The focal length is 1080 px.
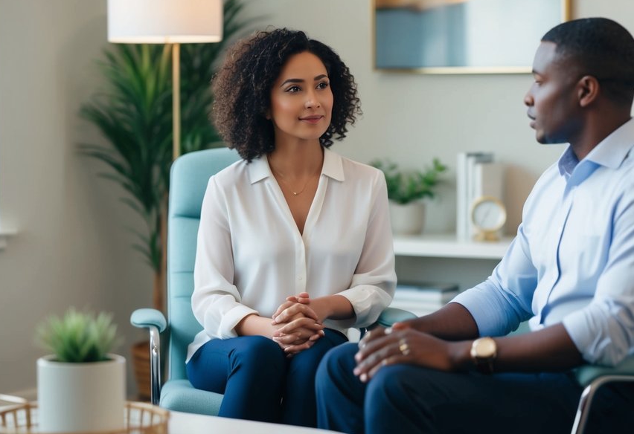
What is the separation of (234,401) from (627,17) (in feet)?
6.87

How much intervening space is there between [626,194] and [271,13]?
8.47 ft

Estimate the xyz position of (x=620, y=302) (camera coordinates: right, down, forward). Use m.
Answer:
(0.53, 0.15, 1.88)

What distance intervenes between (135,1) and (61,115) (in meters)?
0.68

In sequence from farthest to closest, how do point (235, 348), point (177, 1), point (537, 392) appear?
1. point (177, 1)
2. point (235, 348)
3. point (537, 392)

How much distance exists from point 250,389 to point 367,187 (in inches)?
24.9

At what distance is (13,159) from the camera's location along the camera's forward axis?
3.89 metres

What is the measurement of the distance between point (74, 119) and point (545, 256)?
2.44 metres

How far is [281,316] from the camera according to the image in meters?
2.41

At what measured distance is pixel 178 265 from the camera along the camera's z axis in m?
2.88

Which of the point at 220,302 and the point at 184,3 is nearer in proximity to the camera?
the point at 220,302

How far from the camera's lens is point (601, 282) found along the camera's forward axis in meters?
1.94

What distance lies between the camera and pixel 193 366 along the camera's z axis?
256 centimetres

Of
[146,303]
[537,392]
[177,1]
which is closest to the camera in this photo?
[537,392]

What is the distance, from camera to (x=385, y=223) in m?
2.65

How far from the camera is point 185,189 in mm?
2881

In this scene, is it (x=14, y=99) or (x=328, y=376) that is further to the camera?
(x=14, y=99)

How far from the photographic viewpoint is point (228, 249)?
8.56ft

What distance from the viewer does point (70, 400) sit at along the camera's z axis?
5.65ft

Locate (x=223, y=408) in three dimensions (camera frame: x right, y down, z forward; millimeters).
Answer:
(-196, 404, 2301)

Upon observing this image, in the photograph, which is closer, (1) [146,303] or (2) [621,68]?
(2) [621,68]

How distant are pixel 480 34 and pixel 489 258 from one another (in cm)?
80

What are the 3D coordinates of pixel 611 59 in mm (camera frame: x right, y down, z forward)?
(560, -301, 2038)
